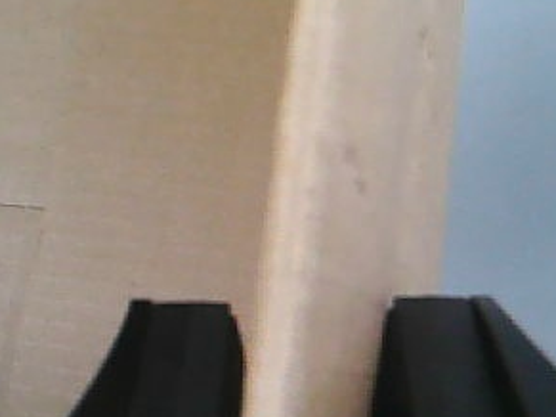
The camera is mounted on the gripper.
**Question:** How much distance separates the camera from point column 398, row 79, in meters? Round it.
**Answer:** Somewhere near 0.13 meters.

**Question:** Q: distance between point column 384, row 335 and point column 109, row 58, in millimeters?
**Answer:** Roughly 244 millimeters.

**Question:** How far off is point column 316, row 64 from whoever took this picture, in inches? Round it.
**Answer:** Roughly 4 inches.

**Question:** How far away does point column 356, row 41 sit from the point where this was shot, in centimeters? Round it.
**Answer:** Estimated at 11 centimeters.

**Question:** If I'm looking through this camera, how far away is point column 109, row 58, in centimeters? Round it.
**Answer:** Around 33 centimeters.

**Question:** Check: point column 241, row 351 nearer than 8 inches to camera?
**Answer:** Yes.

